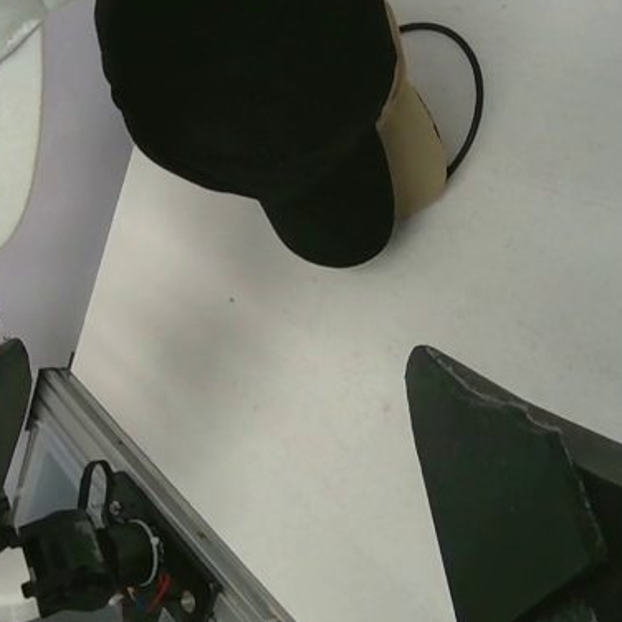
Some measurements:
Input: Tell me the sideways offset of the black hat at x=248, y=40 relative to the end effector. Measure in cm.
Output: 0.7 centimeters right
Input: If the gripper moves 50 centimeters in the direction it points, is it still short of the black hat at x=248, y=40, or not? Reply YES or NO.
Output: NO
